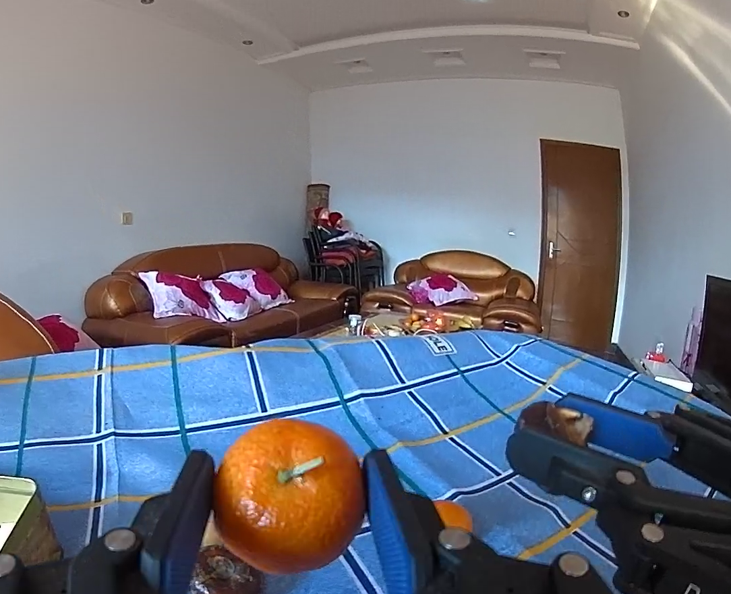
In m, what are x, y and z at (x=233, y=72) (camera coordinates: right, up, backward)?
(-1.132, 2.197, -3.396)

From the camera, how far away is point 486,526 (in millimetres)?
241

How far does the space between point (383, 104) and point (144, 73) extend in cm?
265.6

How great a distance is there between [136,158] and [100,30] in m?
1.09

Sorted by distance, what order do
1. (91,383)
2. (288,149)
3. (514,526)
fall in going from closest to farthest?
(514,526)
(91,383)
(288,149)

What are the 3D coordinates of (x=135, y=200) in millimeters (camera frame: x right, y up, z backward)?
(-1614, 758, -2603)

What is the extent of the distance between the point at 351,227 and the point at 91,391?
4414mm

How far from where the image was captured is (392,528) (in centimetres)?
8.1

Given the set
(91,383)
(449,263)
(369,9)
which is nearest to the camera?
(91,383)

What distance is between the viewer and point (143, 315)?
2.19 metres

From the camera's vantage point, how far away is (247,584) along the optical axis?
6.36 inches

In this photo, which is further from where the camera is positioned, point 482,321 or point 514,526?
point 482,321

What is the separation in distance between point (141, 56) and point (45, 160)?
1.18 meters

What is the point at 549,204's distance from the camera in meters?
3.95

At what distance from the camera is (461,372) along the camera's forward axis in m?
0.47

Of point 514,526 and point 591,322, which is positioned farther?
point 591,322

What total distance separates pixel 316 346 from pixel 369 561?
0.884 feet

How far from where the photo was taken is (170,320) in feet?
7.00

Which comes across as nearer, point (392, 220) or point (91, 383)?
point (91, 383)

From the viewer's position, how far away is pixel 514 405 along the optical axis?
0.42 metres

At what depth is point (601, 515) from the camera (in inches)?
3.92

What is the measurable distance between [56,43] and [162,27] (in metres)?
1.01

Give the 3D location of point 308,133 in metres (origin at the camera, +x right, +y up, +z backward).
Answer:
(-0.603, 1.956, -4.629)
